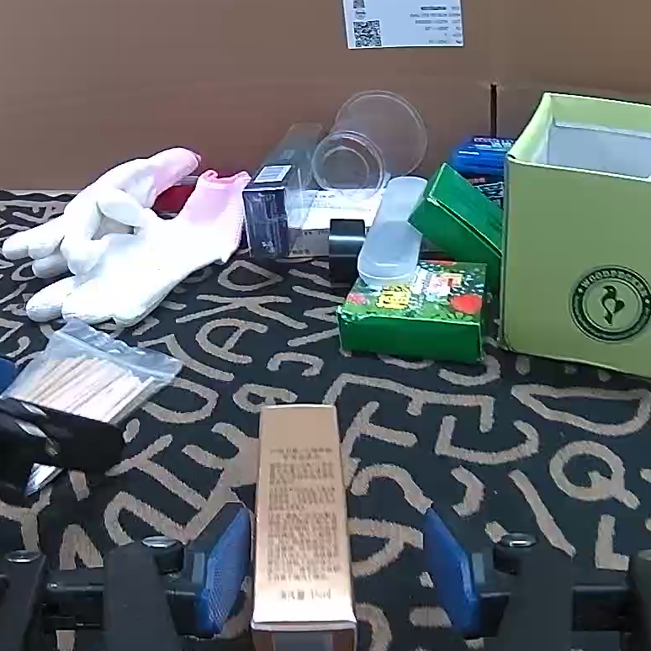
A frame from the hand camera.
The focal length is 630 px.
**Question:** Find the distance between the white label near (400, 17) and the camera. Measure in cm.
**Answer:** The estimated depth of the white label near (400, 17) from the camera is 37.2 centimetres.

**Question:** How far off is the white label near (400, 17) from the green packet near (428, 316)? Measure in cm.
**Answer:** The real-world distance between the green packet near (428, 316) and the white label near (400, 17) is approximately 23.6 centimetres.

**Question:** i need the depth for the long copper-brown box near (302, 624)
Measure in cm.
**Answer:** In this image, the depth of the long copper-brown box near (302, 624) is roughly 12.6 centimetres.

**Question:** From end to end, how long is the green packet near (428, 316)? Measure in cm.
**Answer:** Tip to tip, the green packet near (428, 316) measures about 6.1 centimetres.

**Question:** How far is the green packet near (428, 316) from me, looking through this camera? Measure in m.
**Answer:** The green packet near (428, 316) lies at roughly 0.266 metres from the camera.

